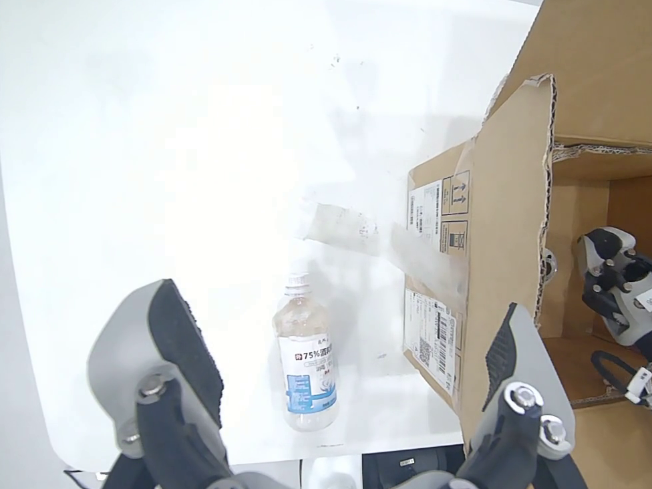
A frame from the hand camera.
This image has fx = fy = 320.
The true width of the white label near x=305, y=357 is 5.6 centimeters.
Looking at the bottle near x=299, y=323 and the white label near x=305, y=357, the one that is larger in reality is the bottle.
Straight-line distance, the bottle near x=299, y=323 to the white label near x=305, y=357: 3.8 centimeters.
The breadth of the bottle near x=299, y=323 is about 5.7 centimeters.
